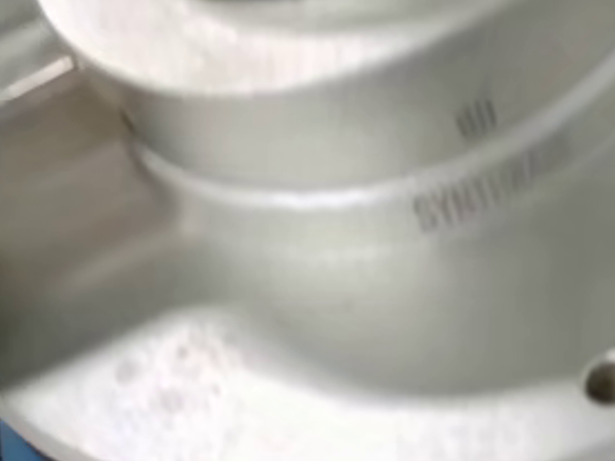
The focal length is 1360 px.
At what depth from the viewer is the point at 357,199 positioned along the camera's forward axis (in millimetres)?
150

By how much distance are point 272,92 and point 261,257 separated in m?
0.026

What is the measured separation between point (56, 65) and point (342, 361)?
4.9 centimetres

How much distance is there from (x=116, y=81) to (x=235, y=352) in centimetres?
3.3

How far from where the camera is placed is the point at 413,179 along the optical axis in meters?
0.147

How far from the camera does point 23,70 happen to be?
160 mm

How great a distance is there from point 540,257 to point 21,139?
0.206 ft

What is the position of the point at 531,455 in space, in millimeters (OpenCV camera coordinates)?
(22, 22, 134)

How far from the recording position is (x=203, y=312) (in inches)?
6.22

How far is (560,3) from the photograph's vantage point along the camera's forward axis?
0.139 m

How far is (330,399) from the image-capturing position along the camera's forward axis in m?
0.145

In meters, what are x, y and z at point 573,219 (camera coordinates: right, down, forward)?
(0.029, -0.001, 0.149)

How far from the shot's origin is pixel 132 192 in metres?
0.170

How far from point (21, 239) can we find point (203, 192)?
2.8cm

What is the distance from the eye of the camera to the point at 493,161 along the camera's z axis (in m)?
0.147

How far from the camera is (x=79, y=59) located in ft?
0.499

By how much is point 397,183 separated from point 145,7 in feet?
0.112

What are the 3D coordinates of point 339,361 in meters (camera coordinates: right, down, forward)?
(0.004, 0.014, 0.148)
